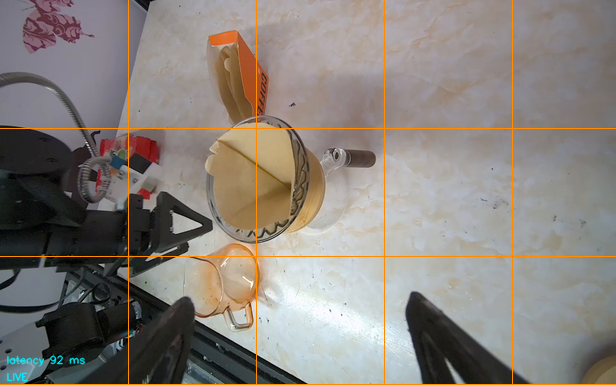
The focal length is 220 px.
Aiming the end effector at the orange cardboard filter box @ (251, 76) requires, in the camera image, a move up.
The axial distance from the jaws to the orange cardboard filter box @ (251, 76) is 13.3 inches.
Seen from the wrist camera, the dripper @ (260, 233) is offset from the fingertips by 1.2 inches to the left.
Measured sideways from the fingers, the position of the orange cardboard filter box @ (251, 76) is 3.0 inches to the left.
